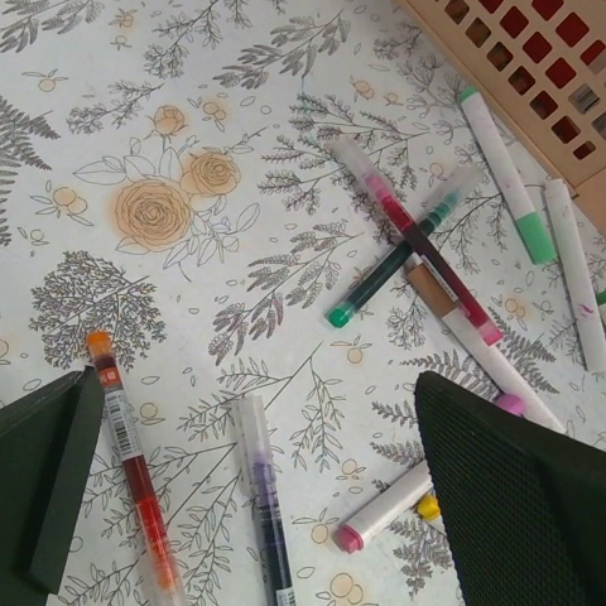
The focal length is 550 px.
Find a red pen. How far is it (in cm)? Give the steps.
Location: (347, 150)
Endpoints: (337, 138), (499, 339)
Apparent span = sqrt((499 - 337)^2 + (339 - 138)^2) = 258 px
True span: about 14.2 cm
Distance from the camera = focal length * true span / apparent span = 550 * 14.2 / 258 = 30.3 cm
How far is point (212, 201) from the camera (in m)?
0.289
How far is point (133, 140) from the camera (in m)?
0.288
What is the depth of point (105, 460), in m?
0.237
